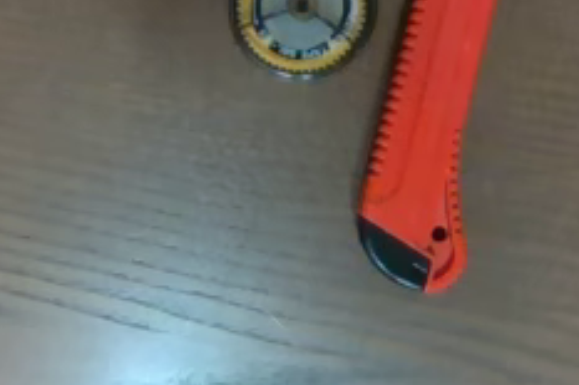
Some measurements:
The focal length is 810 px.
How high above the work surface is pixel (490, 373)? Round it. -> It's 0.00 meters up.
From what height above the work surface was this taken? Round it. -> It's 0.28 meters up.
